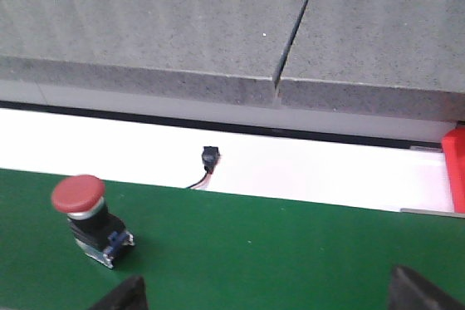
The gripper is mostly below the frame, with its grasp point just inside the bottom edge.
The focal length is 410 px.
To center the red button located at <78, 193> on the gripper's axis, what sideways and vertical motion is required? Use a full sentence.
The gripper should go 13.8 cm to the left and 3.6 cm down.
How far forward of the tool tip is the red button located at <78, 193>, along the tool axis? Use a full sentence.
The remaining forward travel before the fingers are even with the red button located at <78, 193> is 17.8 cm.
